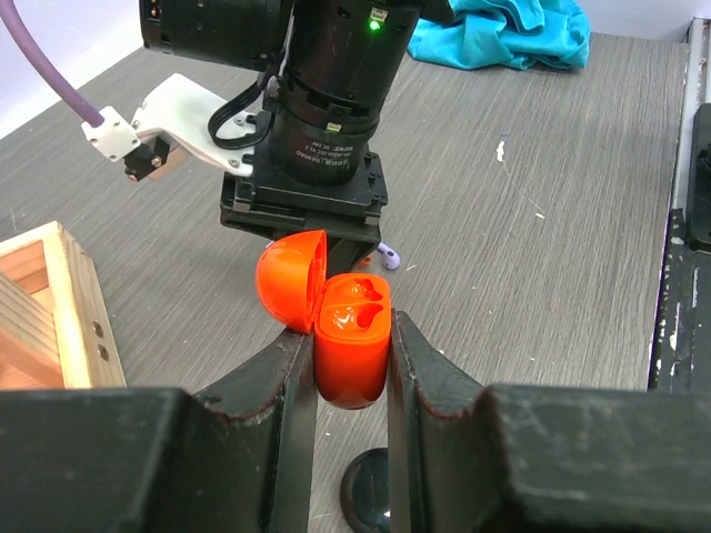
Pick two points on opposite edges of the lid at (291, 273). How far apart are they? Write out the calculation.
Real size ≈ 2.6 cm
Edges: (291, 235), (291, 328)
Apparent size = 328 − 235 = 93 px
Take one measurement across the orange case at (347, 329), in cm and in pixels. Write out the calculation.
Real size ≈ 4.8 cm
Edges: (289, 237), (383, 384)
Apparent size = √((383 − 289)² + (384 − 237)²) = 174 px
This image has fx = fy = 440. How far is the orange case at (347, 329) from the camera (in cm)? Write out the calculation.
Depth = focal length × real size ÷ apparent size = 440 × 4.8 ÷ 174 = 12.1 cm
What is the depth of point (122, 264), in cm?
37.8
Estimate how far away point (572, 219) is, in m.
0.367
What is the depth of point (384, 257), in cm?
34.9
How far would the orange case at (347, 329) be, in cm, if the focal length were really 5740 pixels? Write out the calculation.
Depth = focal length × real size ÷ apparent size = 5740 × 4.8 ÷ 174 = 158.3 cm
